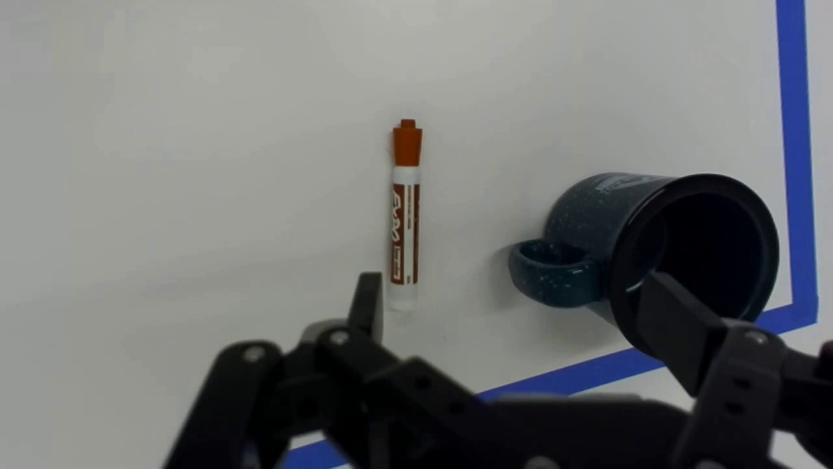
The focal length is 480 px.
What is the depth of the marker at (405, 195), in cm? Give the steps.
True size ≈ 12.8 cm
Endpoints: (402, 311), (408, 119)
Apparent size = √((408 − 402)² + (311 − 119)²) = 192 px
Distance = focal length × true size / apparent size = 480 × 12.8 / 192 = 32.0 cm
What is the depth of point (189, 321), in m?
0.312
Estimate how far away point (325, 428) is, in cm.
11.6
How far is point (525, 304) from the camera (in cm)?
34.9
